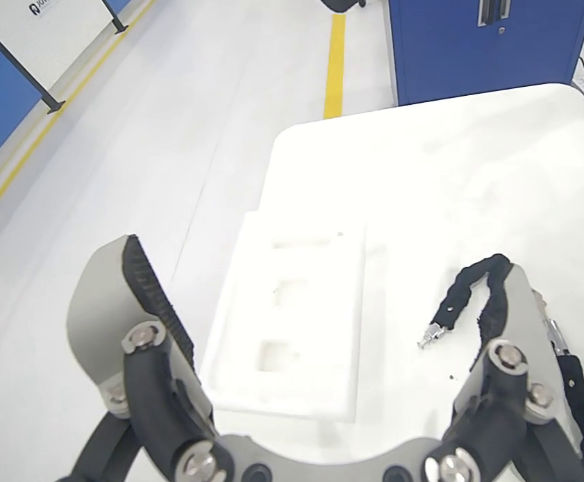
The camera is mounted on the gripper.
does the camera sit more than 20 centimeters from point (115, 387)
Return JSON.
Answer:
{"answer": false}
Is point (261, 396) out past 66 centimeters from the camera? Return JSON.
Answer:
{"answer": false}
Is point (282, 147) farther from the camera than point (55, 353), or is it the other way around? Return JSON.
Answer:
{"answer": "point (55, 353)"}
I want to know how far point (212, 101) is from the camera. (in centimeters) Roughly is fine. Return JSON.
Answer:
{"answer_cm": 220}
